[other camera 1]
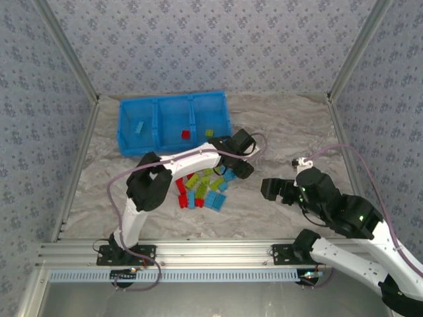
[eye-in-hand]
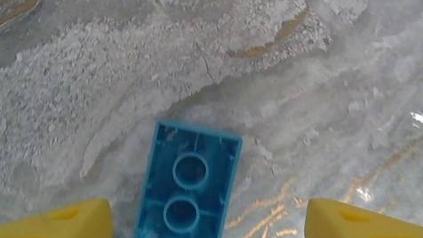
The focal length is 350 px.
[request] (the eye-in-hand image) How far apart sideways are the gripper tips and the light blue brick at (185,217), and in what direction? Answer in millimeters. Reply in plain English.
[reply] Maybe 8 mm to the left.
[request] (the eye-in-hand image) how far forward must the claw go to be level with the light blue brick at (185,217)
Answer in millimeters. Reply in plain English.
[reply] Roughly 26 mm ahead of the tips.
